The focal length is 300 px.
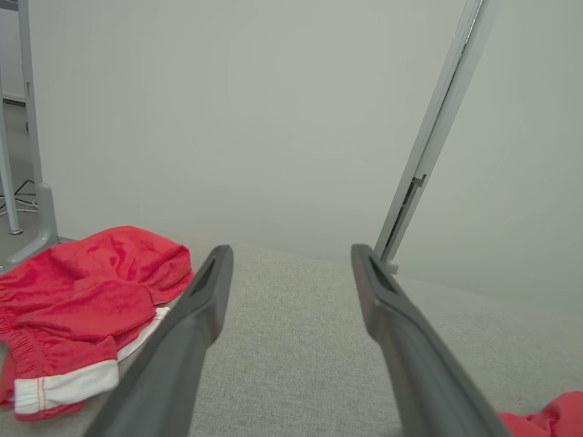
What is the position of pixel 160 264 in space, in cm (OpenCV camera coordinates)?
(-15.1, 5.4, 34.4)

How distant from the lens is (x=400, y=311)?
72mm

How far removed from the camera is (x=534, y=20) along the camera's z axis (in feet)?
2.015

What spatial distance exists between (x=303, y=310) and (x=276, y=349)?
7.6 cm

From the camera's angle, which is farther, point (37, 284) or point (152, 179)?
point (152, 179)

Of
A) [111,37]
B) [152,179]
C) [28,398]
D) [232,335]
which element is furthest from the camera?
[152,179]

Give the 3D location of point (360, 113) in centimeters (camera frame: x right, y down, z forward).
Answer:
(16.4, -25.1, 71.6)

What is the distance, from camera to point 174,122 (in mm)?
754

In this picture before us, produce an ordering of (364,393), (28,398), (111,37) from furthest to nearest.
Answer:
(111,37), (364,393), (28,398)

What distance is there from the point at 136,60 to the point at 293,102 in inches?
14.80

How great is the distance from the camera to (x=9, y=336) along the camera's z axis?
23.1 centimetres

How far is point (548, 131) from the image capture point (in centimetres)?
69.4

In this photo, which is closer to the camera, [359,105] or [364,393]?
[364,393]

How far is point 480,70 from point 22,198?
166.6 cm

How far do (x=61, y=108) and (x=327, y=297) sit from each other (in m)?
0.821

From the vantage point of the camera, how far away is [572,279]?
0.836 metres

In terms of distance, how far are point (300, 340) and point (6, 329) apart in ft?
0.892

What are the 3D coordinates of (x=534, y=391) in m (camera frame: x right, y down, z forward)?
(0.275, 0.195, 0.308)

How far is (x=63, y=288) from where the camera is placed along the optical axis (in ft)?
0.993

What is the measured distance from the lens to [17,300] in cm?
28.4

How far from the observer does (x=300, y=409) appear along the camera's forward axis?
0.805ft

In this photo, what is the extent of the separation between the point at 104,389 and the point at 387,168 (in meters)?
0.715
